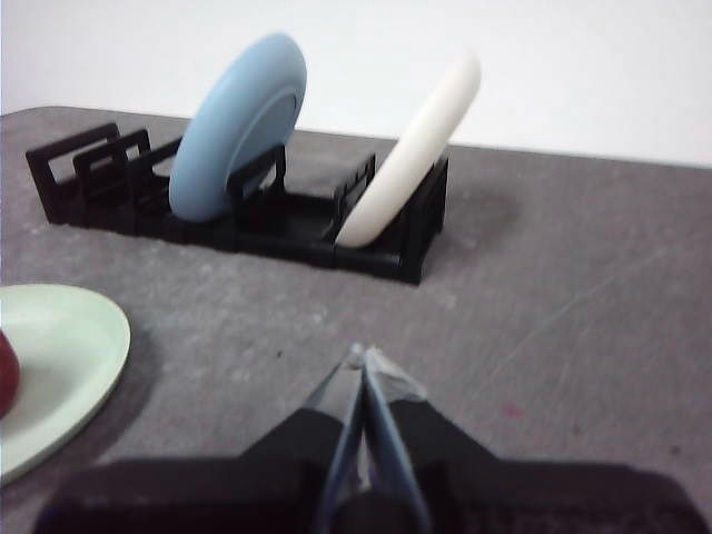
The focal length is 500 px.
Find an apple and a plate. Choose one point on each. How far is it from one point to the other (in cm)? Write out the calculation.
Apple: at (8, 358), depth ≈ 29.1 cm
Plate: at (248, 114), depth ≈ 40.1 cm
Offset in the image plane ≈ 20.9 cm
Depth offset = 40.1 − 29.1 = 11.0 cm
Total distance = √(offset in the image plane² + depth offset²) = √(20.9² + 11.0²) = 23.6 cm
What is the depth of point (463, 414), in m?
0.31
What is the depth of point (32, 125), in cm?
83.6
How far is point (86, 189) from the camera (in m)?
0.52
